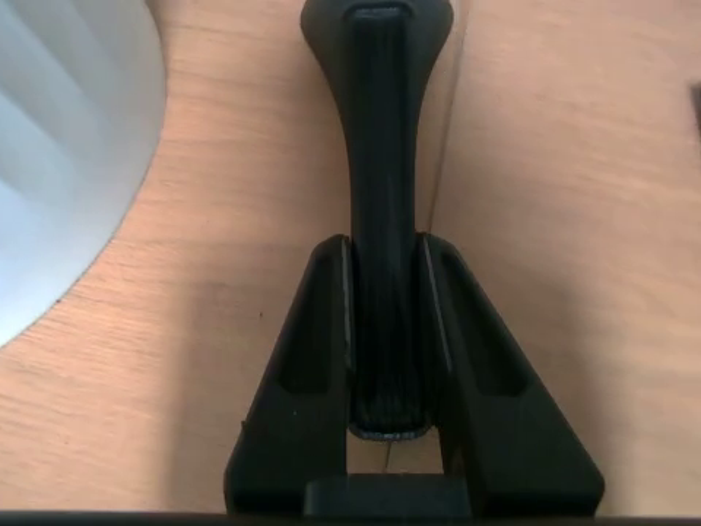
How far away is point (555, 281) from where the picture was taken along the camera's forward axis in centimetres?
15.1

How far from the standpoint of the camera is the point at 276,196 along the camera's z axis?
162 millimetres

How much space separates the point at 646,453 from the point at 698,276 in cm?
5.8

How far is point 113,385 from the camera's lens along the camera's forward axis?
0.14 metres

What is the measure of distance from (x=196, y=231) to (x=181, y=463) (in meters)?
0.07

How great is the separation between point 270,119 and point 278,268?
5.9 cm

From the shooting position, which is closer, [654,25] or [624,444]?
[624,444]

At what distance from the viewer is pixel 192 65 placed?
0.597 feet

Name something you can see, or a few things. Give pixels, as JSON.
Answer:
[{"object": "black handle", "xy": [380, 174]}]

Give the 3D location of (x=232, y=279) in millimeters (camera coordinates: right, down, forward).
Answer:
(-38, 6, 151)

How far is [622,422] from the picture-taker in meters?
0.14

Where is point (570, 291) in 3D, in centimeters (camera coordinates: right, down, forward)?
(6.9, 0.9, 15.0)

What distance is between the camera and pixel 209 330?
0.14 m

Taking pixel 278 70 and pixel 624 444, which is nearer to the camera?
pixel 624 444

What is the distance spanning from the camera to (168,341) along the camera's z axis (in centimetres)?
14.4

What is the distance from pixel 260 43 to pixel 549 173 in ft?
0.40

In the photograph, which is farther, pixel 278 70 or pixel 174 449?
pixel 278 70

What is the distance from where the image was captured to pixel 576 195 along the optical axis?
0.16 meters
